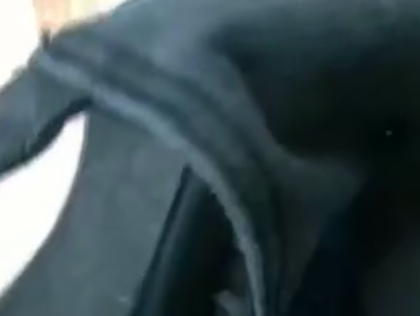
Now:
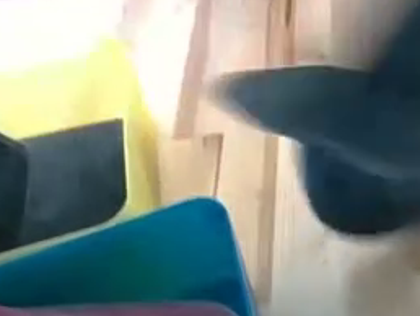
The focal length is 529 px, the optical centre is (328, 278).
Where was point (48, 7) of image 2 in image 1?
out of view
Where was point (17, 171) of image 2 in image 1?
out of view
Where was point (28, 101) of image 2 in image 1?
out of view
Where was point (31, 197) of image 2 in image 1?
out of view
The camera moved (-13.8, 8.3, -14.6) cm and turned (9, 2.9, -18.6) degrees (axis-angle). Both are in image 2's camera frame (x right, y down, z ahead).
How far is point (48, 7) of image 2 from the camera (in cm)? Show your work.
In image 1: out of view, so can't triangulate
Depth by eye ≈ 54.3 cm
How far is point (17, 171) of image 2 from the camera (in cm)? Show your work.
In image 1: out of view, so can't triangulate
Depth by eye ≈ 34.4 cm
